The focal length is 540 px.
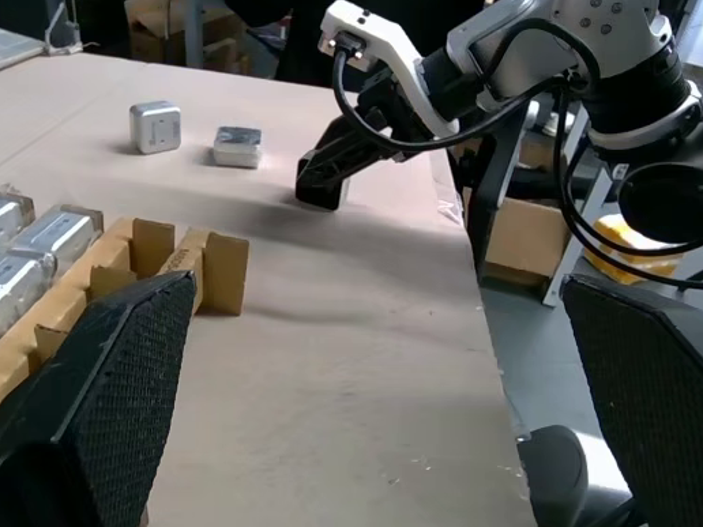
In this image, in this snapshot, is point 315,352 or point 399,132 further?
point 399,132

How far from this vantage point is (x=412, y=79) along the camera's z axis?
1.086 ft

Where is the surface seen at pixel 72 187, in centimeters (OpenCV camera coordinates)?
(-21.7, -5.9, 40.7)

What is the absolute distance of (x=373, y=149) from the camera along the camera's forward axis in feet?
1.195

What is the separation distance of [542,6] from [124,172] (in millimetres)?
332

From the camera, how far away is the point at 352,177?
486mm

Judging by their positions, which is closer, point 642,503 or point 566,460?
point 642,503

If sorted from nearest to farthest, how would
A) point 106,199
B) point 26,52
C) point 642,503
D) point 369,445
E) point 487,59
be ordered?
point 642,503, point 369,445, point 487,59, point 106,199, point 26,52

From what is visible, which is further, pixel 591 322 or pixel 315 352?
pixel 315 352

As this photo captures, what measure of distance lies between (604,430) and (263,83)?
2.151 ft

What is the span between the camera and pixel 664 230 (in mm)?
355

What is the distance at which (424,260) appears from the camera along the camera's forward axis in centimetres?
39.0

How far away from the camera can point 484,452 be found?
0.853ft

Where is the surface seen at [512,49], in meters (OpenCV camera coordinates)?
(0.094, -0.126, 0.318)

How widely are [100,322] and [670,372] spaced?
0.253 feet

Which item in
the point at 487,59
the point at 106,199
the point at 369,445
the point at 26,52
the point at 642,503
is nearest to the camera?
the point at 642,503

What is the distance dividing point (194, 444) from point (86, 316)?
18.3cm

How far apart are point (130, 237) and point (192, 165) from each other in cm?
18.0

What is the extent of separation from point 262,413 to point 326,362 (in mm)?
48

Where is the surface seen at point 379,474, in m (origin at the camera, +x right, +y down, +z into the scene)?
(0.012, 0.094, 0.241)

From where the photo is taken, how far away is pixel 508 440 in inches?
10.58

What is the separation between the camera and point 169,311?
3.41 inches

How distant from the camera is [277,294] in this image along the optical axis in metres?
0.333
